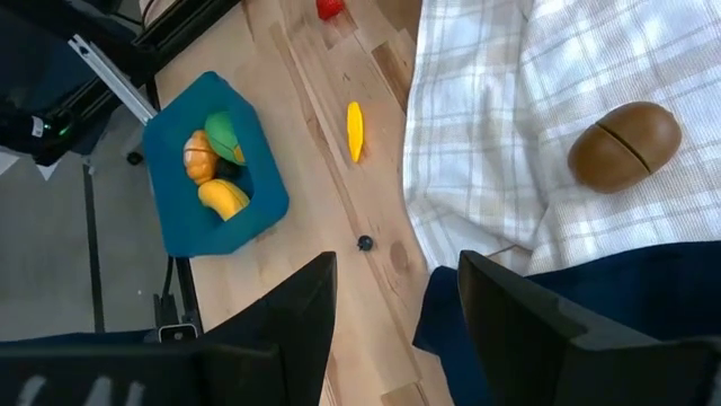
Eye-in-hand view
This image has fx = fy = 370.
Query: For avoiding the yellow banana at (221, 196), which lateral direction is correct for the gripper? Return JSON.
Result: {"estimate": "right"}
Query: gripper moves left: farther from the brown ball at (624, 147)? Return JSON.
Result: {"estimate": true}
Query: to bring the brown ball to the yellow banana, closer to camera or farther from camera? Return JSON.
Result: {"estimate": "farther"}
